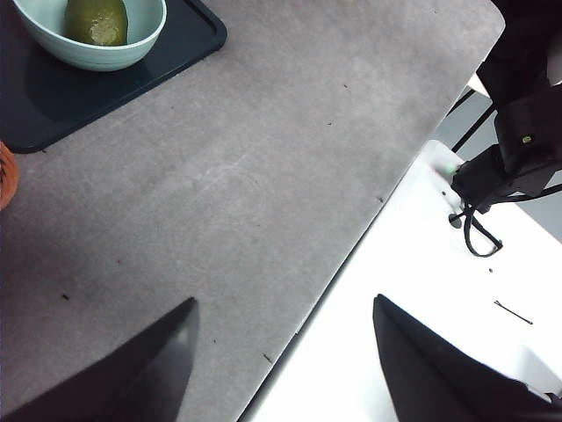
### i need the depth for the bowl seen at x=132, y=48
Close to 0.338 m.

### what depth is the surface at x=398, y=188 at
I'd say 0.476 m.

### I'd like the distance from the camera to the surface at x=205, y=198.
It's 0.365 m away.

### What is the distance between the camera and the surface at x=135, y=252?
I'd say 0.319 m.

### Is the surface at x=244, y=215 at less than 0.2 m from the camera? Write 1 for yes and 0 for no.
0

